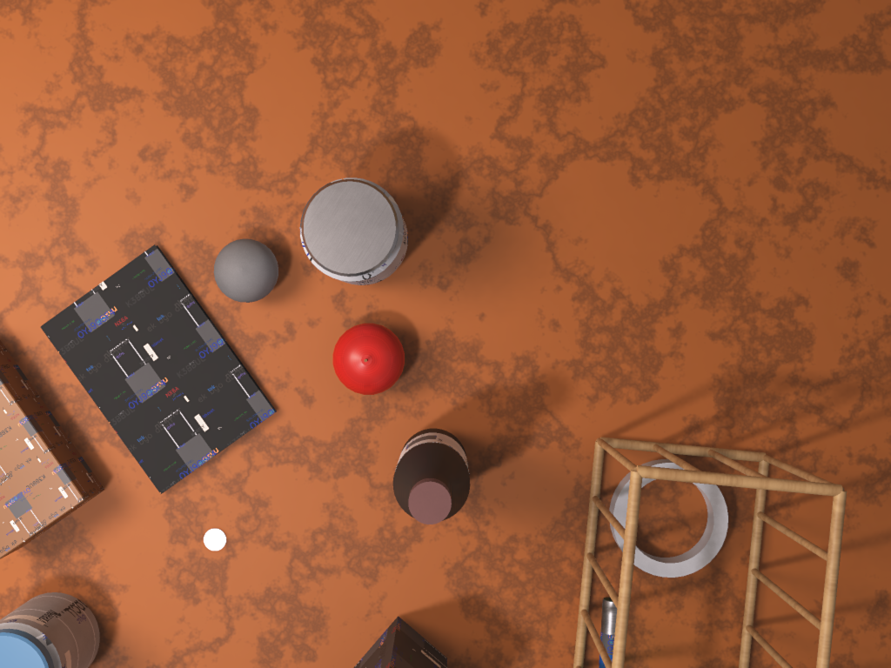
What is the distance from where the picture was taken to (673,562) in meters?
1.013

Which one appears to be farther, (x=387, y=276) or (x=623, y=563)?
(x=387, y=276)

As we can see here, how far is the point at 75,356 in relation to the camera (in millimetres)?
1021

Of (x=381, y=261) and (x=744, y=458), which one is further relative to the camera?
(x=744, y=458)

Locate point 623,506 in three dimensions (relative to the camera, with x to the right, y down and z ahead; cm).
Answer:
(15.6, 15.1, 100.9)

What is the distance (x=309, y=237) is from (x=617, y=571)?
1.349 feet

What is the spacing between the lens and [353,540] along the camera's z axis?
3.392 ft

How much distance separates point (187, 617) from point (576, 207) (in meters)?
0.507

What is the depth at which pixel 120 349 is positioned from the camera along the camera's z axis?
102.1 cm

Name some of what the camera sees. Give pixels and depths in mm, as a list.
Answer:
- book [158, 369]: 1022 mm
- coin [215, 539]: 1032 mm

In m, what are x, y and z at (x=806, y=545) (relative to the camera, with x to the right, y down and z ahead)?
(0.276, 0.162, 0.884)

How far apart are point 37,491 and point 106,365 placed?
123 mm

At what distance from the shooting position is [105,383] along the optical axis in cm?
102.2

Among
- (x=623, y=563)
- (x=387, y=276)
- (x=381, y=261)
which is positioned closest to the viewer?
(x=623, y=563)

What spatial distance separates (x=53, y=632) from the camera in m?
0.941

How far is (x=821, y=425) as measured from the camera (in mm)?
1032

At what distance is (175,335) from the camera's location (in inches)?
40.20

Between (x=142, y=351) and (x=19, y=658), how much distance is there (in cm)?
27.4
